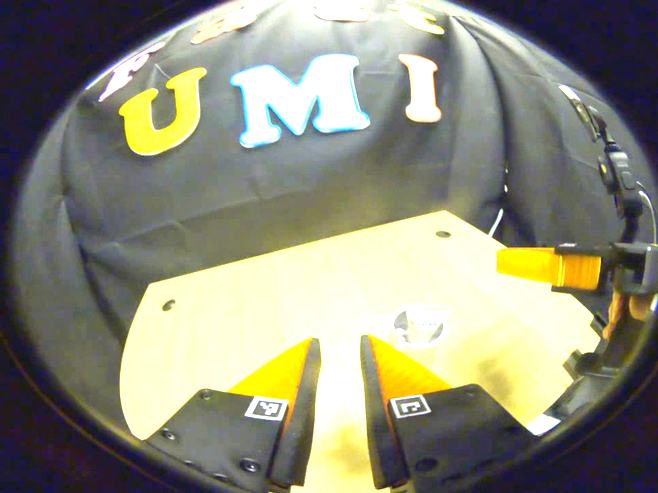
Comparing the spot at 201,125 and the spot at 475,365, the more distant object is the spot at 201,125.
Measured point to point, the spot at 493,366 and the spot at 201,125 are 853 millimetres apart.
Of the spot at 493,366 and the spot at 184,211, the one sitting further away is the spot at 184,211.
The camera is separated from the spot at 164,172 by 408 millimetres.
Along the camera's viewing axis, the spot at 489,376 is 248 millimetres out.
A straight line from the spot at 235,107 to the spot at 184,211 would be 326 millimetres long.
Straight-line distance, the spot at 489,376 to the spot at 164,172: 868 millimetres.
